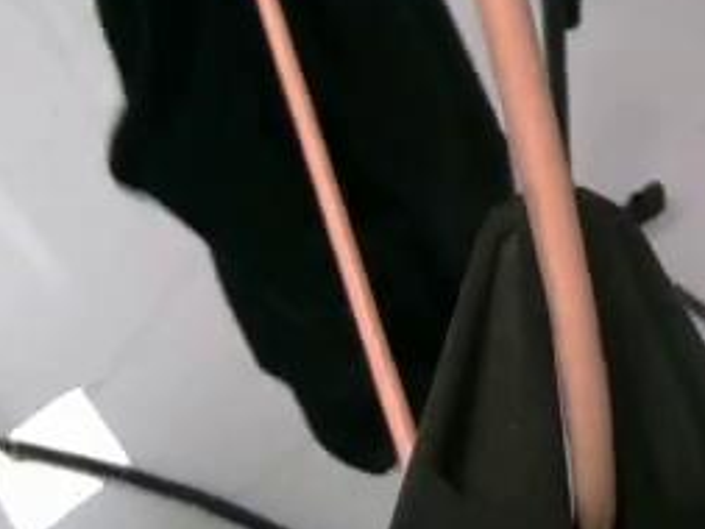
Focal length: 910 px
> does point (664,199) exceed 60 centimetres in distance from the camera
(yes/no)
yes
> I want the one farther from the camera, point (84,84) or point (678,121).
point (84,84)
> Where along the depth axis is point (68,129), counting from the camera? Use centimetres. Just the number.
169
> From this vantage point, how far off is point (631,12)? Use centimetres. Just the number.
160
